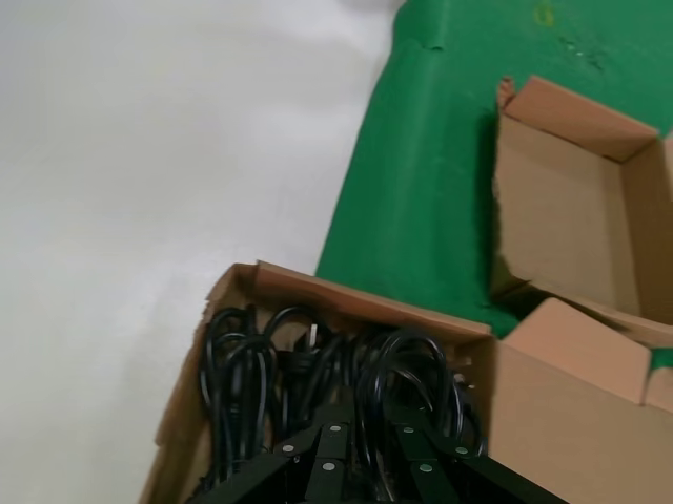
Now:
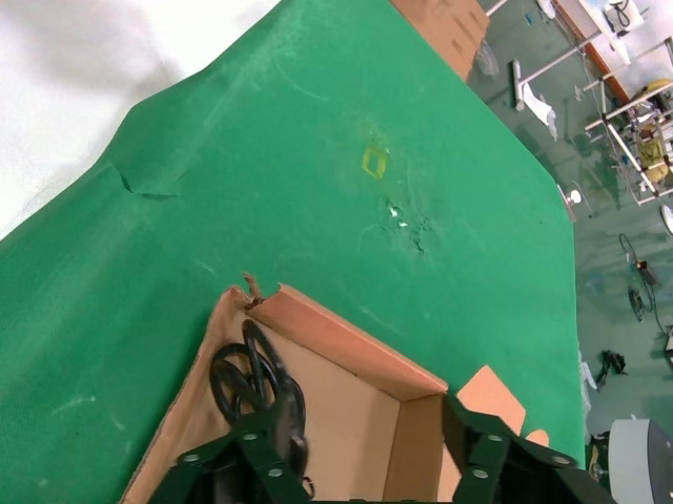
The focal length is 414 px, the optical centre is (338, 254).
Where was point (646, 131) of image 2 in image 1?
out of view
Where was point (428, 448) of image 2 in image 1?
[655, 173]
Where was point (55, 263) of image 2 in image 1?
[408, 89]
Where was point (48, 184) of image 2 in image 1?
[376, 63]
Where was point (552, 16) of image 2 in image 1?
out of view
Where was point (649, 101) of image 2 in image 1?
out of view
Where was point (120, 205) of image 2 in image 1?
[424, 56]
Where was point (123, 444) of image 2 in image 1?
[467, 180]
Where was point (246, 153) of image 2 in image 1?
[461, 27]
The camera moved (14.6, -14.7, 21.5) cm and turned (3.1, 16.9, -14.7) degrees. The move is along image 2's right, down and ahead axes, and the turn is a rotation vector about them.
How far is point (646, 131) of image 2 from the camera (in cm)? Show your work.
In image 1: out of view, so can't triangulate
Depth by eye ≈ 403.4 cm
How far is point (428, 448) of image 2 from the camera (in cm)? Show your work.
In image 1: (655, 173)
Lens distortion: small
Corrected for the turn = (655, 173) rotated by (-3.1, -16.9, 14.7) degrees = (499, 262)
Parallax in y = 262 - 448 = -186 px
Pixels from centre = 262 - 254 = 8 px
Depth = (focal length × move down - pixels from centre × move ahead) / parallax = (414 × (-14.7) - 8 × 21.5) / (-186) = (-6085.8 - 172) / (-186) = -6257.8 / (-186) = 33.6 cm
